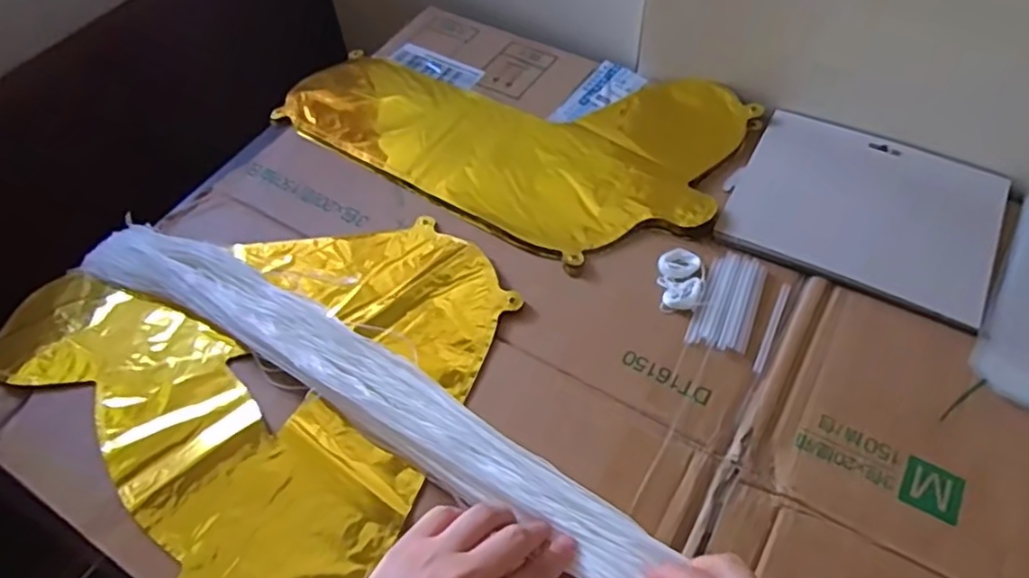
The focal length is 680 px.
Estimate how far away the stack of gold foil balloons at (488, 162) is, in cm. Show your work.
Edge pixels: (273, 113), (739, 144)
True size ≈ 41.9 cm
Size in pixels = √((739 − 273)² + (144 − 113)²) = 467 px
Depth = focal length × true size / size in pixels = 680 × 41.9 / 467 = 61.0 cm
